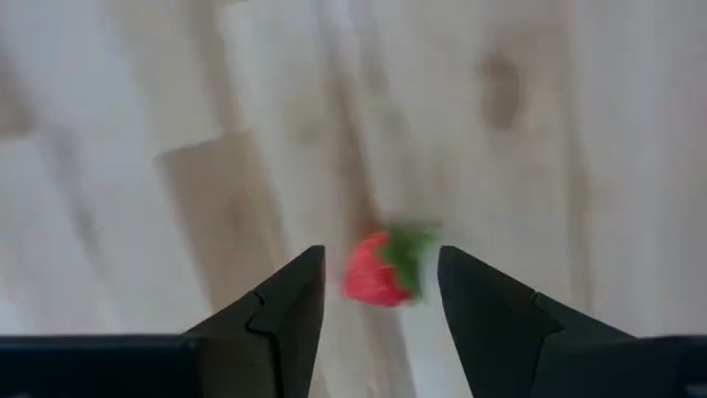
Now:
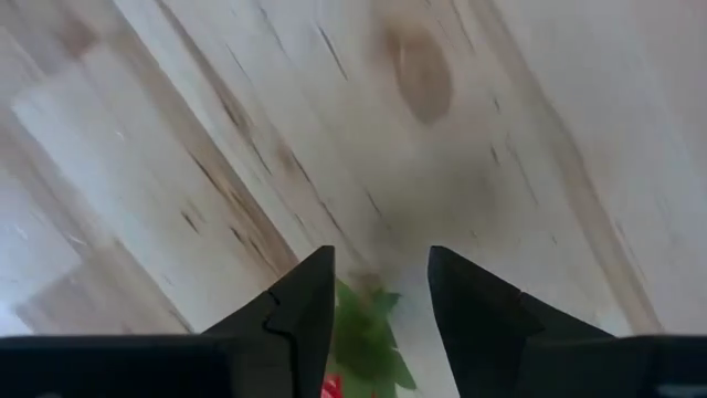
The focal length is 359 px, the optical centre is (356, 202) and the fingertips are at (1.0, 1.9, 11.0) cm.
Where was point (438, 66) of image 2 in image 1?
[517, 95]
